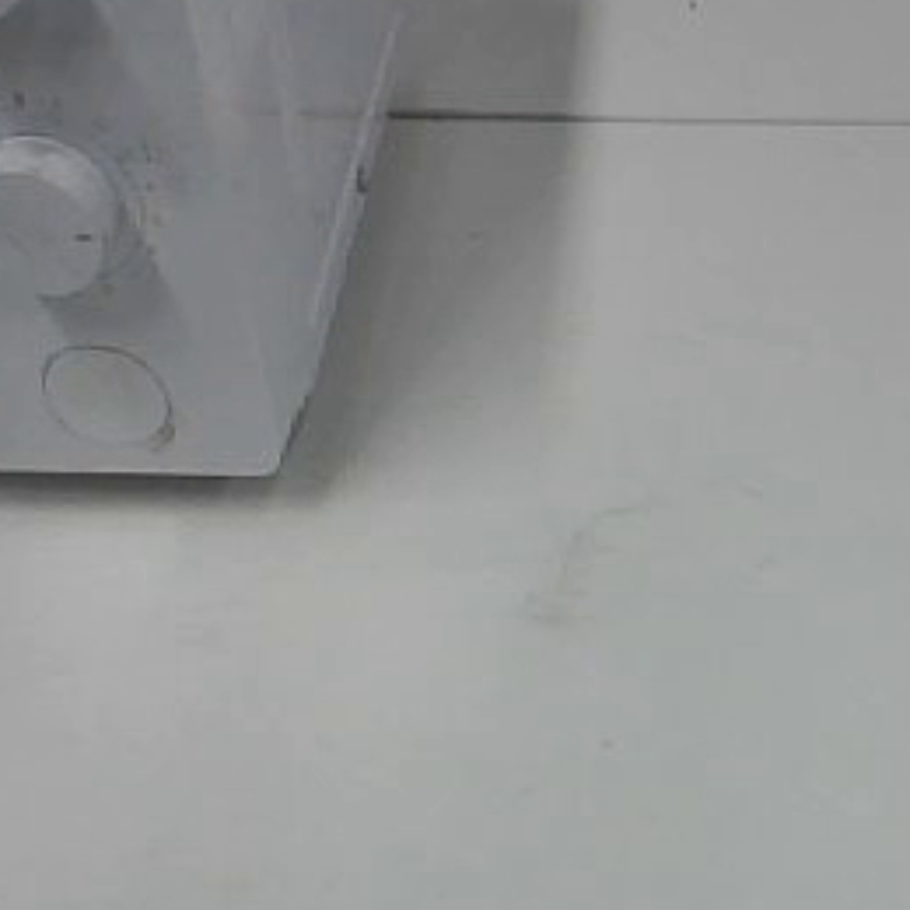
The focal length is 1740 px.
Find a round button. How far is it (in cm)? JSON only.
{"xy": [40, 208], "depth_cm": 44.5}
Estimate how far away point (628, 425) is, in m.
0.573
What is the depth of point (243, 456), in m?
0.523
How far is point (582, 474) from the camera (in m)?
0.557
